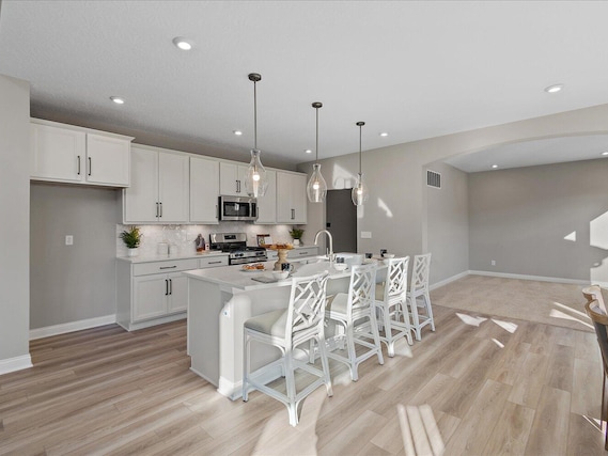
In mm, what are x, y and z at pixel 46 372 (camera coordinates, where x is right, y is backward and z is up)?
(-2351, -2868, -1315)

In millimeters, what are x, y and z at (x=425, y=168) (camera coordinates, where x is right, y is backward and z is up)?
(2021, -5325, 996)

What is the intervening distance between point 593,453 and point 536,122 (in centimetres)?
365

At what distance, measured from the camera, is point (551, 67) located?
280cm

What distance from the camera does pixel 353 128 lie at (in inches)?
177

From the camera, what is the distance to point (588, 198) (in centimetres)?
695

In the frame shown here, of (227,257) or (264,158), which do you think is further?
(264,158)

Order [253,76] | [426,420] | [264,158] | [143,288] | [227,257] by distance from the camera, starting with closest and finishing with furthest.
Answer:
[426,420] → [253,76] → [143,288] → [227,257] → [264,158]

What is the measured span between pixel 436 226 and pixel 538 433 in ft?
15.9

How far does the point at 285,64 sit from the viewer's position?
2707 mm

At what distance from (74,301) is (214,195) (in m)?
2.32

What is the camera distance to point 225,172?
17.0 ft

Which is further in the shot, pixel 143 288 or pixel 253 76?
pixel 143 288

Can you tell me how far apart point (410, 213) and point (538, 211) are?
172 inches

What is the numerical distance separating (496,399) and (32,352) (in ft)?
14.4

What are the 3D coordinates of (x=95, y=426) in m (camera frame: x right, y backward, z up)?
(-1.40, -2.11, -1.33)

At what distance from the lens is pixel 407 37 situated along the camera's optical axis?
233cm

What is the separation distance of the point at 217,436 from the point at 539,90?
4181 millimetres

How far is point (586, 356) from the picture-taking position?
10.7 feet

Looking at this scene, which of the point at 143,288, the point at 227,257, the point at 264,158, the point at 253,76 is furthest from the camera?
the point at 264,158

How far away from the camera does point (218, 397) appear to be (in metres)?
2.46

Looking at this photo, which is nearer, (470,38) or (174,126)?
(470,38)

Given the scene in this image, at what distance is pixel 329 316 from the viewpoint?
287 centimetres
